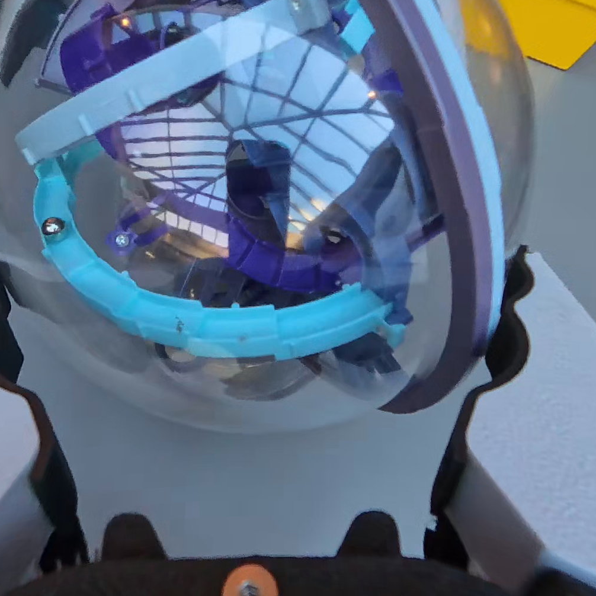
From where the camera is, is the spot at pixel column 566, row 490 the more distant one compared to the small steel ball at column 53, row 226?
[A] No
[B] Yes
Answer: A
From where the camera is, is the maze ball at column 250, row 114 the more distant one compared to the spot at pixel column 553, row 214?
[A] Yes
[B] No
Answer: B
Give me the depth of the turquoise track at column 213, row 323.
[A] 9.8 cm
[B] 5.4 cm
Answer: A
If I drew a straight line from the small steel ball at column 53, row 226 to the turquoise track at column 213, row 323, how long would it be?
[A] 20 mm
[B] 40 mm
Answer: B
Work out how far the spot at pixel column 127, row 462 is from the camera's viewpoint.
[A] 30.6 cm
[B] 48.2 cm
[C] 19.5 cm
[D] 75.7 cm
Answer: C
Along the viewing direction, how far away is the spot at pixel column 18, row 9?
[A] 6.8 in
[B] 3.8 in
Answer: B
